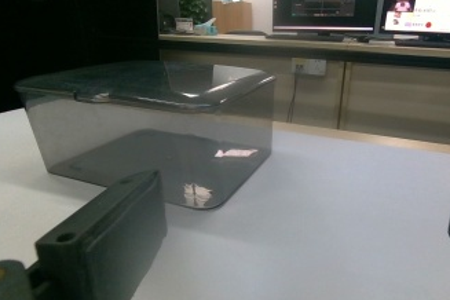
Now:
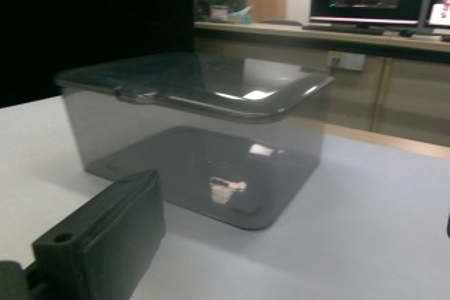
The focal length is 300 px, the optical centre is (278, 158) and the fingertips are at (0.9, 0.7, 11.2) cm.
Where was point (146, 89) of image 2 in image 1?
[102, 90]
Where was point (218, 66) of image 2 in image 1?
[173, 70]
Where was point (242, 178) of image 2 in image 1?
[198, 168]
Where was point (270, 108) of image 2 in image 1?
[214, 99]
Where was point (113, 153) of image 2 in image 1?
[77, 155]
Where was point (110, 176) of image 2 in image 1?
[75, 176]
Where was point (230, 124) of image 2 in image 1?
[176, 116]
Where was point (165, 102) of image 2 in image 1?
[120, 100]
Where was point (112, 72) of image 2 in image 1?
[70, 78]
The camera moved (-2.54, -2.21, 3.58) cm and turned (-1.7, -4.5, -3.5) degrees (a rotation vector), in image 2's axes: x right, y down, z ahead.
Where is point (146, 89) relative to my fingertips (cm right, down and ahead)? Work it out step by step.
Match in image 1: (102, 90)
Lens distortion: small
With the camera's turn undone = (102, 90) rotated by (1.7, 4.5, 3.5) degrees = (136, 74)
Parallax in y = 74 - 89 = -15 px
Pixels from centre = 74 - 158 = -84 px
Depth = (focal length * move down - pixels from centre * move ahead) / parallax = (300 * (-2.21) - (-84) * 3.58) / (-15) = (-663 - (-300.72)) / (-15) = -362.28 / (-15) = 24.2 cm
Right of the camera = (x - centre x) * depth / focal length = (146 - 278) * 24.2 / 300 = -10.6 cm
Down from the camera = (y - centre y) * depth / focal length = (89 - 158) * 24.2 / 300 = -5.6 cm
From the fingertips = (right, down, depth) - fingertips = (-10.6, -5.6, 24.2) - (0.9, 0.7, 11.2) = (-11.5, -6.3, 13.0) cm
Would the fingertips close on that exact spot? no
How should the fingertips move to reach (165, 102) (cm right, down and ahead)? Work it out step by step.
Match in image 1: (120, 100)
Lens distortion: small
With the camera's turn undone = (120, 100) rotated by (1.7, 4.5, 3.5) degrees = (152, 84)
Parallax in y = 84 - 102 = -18 px
Pixels from centre = 84 - 158 = -74 px
Depth = (focal length * move down - pixels from centre * move ahead) / parallax = (300 * (-2.21) - (-74) * 3.58) / (-18) = (-663 - (-264.92)) / (-18) = -398.08 / (-18) = 22.1 cm
Right of the camera = (x - centre x) * depth / focal length = (165 - 278) * 22.1 / 300 = -8.3 cm
Down from the camera = (y - centre y) * depth / focal length = (102 - 158) * 22.1 / 300 = -4.1 cm
From the fingertips = (right, down, depth) - fingertips = (-8.3, -4.1, 22.1) - (0.9, 0.7, 11.2) = (-9.2, -4.8, 10.9) cm
Would the fingertips close on that exact spot? no
